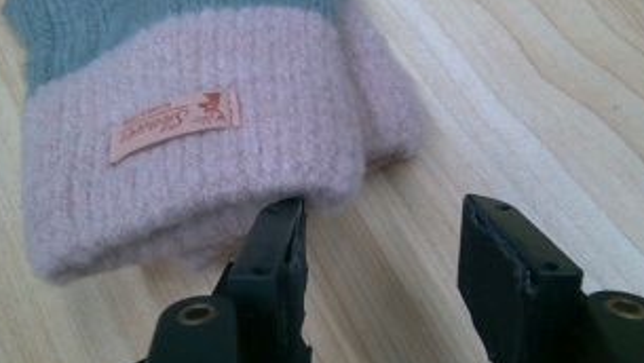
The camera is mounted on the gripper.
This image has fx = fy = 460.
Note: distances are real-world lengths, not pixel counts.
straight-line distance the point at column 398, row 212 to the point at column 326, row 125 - 3.4 cm
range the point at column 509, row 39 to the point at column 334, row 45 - 5.7 cm
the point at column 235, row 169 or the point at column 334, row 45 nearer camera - the point at column 235, row 169
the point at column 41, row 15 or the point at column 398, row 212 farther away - the point at column 41, row 15
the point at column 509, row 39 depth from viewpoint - 14.2 cm
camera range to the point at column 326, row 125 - 11.6 cm
